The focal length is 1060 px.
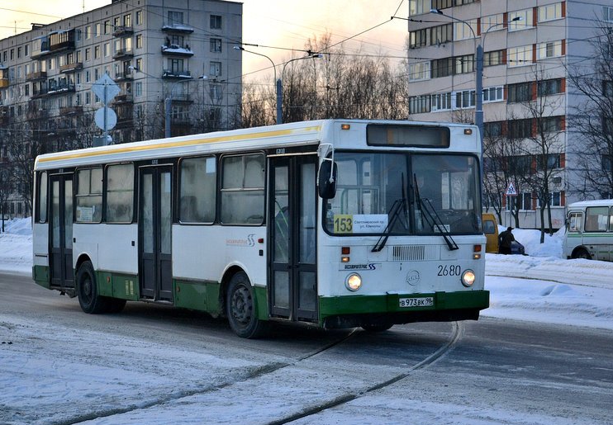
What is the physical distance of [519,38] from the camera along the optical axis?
76.1 metres

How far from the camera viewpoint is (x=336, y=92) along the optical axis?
77914 millimetres

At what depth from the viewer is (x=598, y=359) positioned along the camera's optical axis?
1167 cm

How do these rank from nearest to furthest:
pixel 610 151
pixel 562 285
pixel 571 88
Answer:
pixel 562 285 → pixel 610 151 → pixel 571 88

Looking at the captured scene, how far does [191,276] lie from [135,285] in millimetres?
1770

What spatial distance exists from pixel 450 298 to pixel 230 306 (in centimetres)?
306

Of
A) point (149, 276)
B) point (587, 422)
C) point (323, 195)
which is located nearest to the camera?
point (587, 422)

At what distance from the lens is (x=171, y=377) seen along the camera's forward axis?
10480 millimetres

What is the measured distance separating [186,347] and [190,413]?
4.41 metres

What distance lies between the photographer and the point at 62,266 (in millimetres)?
18977

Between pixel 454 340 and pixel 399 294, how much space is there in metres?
1.51

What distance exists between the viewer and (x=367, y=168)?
12.5 metres

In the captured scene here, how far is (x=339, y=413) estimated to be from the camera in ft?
28.1

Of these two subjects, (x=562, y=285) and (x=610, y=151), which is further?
(x=610, y=151)

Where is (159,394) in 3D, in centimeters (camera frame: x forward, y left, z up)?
(950, 131, -164)

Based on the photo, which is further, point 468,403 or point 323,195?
point 323,195

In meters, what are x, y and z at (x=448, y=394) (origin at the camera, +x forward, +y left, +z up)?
(9.40, -1.25, -1.62)

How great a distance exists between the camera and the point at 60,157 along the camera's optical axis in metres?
19.0

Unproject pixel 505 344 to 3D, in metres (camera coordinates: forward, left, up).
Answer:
(13.08, -2.45, -1.63)

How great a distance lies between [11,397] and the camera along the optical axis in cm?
927

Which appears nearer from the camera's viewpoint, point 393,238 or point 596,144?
point 393,238

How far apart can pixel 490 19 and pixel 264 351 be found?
69.5 meters

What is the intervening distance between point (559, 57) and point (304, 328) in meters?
60.9
